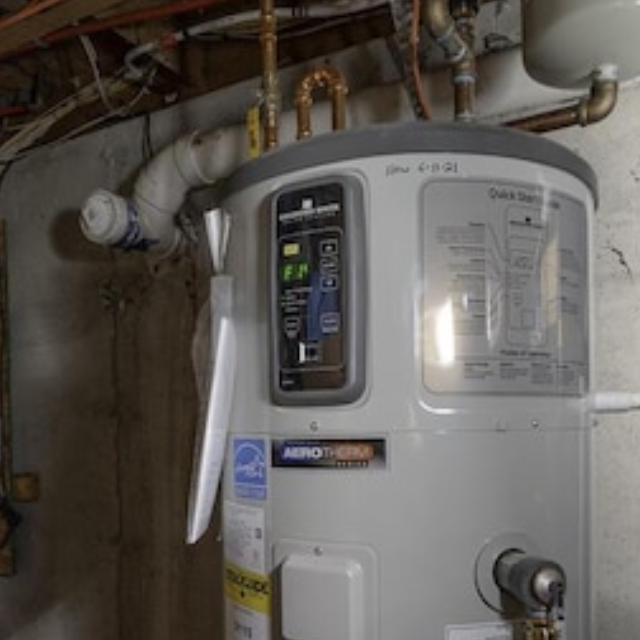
**Question:** What's the grasp width for the control panel display?
A) 4.6 inches
B) 2.7 inches
**Answer:** A)

**Question:** Depth to the control panel display, please.
A) 71.7 inches
B) 41.3 inches
C) 23.8 inches
**Answer:** B)

**Question:** What's the physical length of the control panel display?
A) 36.4 inches
B) 6.5 inches
C) 11.5 inches
D) 20.5 inches
**Answer:** C)

